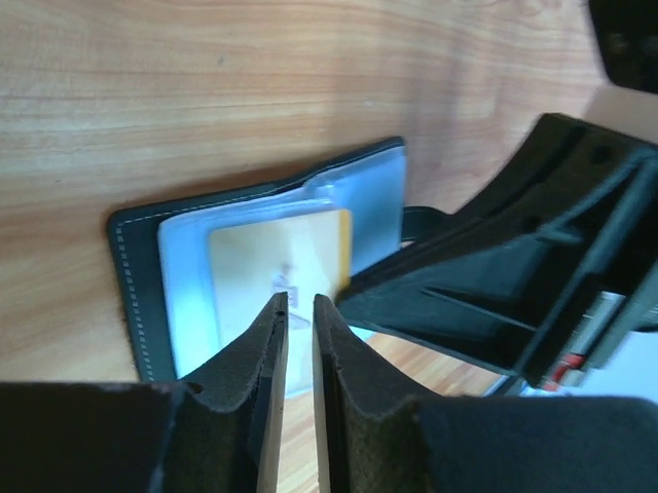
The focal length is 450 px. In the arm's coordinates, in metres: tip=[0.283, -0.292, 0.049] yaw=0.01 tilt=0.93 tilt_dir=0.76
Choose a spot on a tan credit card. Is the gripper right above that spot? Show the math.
Tan credit card: pixel (279, 275)
Spot straight below the gripper: (249, 281)
Gap right in the image ≈ 0.011 m
Gap up in the image ≈ 0.000 m
Image right, in the arm's axes = (cos(yaw), sin(yaw)) = (cos(0.01), sin(0.01)) = (1.000, 0.010)
Image up, in the arm's axes = (-sin(yaw), cos(yaw)) = (-0.010, 1.000)
Move = gap right × image right + gap up × image up = 0.011 × (1.000, 0.010) + 0.000 × (-0.010, 1.000) = (0.011, 0.000) m
Goal = tip + move = (0.283, -0.292) + (0.011, 0.000) = (0.294, -0.292) m
Length of the move = √(0.011² + 0.000²) = 0.011 m
Lined up (within 0.02 m)? 0.011 < 0.02, so yes
